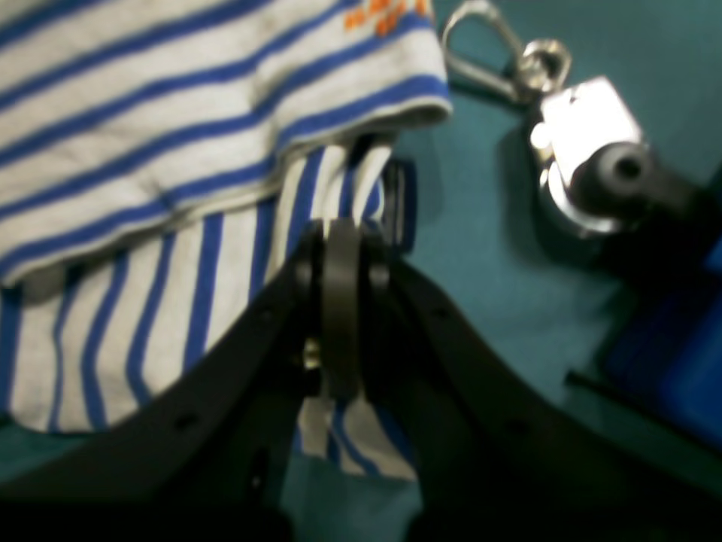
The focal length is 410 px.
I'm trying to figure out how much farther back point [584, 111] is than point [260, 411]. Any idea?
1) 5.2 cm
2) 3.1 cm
1
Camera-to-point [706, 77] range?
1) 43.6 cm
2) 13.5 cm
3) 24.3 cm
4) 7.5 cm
2
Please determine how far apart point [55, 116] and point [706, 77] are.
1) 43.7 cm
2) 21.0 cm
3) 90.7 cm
2
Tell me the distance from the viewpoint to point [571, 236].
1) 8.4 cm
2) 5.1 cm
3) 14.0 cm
3
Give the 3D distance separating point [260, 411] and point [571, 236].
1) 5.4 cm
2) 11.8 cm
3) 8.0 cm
2
